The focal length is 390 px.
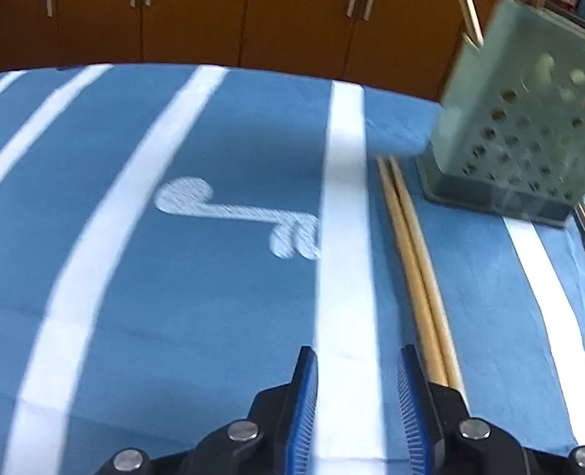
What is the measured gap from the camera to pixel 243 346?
15.5 centimetres

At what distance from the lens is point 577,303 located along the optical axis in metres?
0.189

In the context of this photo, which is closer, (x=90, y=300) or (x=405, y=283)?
(x=90, y=300)

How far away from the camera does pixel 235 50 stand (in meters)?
1.210

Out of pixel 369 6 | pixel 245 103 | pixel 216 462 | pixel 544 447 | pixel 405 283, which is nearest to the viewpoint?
pixel 216 462

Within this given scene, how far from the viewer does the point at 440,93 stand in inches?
50.73

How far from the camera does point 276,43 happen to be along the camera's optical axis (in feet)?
3.913

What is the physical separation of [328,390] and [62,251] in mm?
151

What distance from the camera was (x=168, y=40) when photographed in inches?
46.08

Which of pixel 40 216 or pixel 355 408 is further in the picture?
pixel 40 216

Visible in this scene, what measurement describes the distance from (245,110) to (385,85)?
1.164m

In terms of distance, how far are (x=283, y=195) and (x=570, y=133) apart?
0.592 feet

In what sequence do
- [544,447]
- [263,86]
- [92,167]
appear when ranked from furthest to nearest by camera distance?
[263,86] > [92,167] > [544,447]

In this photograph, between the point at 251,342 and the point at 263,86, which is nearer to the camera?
the point at 251,342

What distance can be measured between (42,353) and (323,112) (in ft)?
0.841

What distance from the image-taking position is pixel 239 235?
198 mm

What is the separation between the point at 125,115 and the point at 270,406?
0.853 ft

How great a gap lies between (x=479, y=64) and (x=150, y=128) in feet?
0.721

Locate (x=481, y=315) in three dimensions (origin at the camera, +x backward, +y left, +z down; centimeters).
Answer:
(-17.6, -9.6, 4.0)

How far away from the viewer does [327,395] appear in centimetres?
14.3

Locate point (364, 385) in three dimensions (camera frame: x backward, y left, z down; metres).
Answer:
(-0.147, -0.028, 0.061)

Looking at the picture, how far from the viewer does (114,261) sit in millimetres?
177

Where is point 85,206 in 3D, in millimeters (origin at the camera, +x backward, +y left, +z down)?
(-201, 122, -19)
